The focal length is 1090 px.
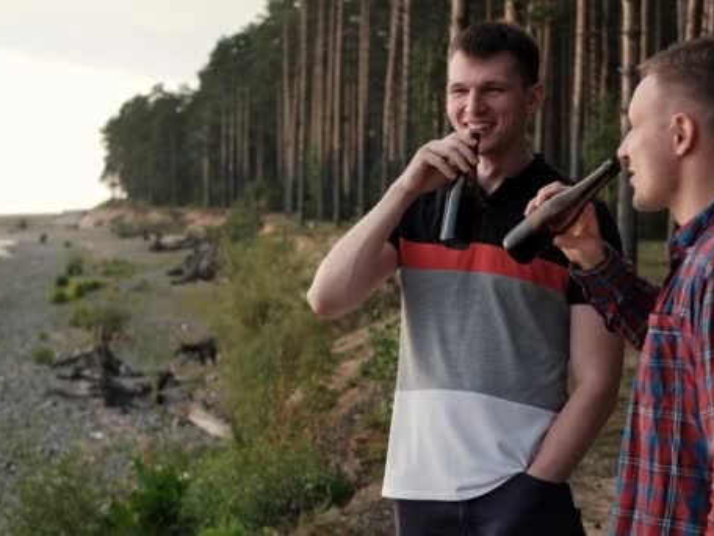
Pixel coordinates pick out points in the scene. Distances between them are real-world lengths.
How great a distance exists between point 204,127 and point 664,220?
50490 millimetres

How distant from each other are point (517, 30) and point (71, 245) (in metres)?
60.1

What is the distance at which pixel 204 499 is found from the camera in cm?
831

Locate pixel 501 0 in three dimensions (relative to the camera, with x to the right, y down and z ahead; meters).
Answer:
(4.15, -7.65, 31.29)

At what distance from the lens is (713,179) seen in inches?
77.5

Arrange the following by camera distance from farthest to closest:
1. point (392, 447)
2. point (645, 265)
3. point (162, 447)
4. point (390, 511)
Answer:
1. point (645, 265)
2. point (162, 447)
3. point (390, 511)
4. point (392, 447)

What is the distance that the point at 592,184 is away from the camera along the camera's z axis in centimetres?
222

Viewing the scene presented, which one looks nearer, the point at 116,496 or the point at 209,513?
the point at 209,513

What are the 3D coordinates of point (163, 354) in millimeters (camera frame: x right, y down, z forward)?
(-3400, 1528, 19333)

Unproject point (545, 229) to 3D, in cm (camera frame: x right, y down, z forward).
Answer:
(41, -8, 234)

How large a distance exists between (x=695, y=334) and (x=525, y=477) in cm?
90

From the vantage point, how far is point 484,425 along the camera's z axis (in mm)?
2665

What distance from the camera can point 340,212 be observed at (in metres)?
38.7

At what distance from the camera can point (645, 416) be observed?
1.96 metres

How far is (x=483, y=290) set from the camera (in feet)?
8.90

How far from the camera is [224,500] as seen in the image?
808cm

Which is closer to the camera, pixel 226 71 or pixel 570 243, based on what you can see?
pixel 570 243

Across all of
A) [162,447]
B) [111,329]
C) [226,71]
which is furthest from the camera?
[226,71]

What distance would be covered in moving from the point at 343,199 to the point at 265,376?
3083 centimetres

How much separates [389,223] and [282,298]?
1422 centimetres

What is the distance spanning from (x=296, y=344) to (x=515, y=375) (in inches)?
357

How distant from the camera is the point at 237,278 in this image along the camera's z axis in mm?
23032

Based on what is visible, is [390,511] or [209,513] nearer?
[390,511]
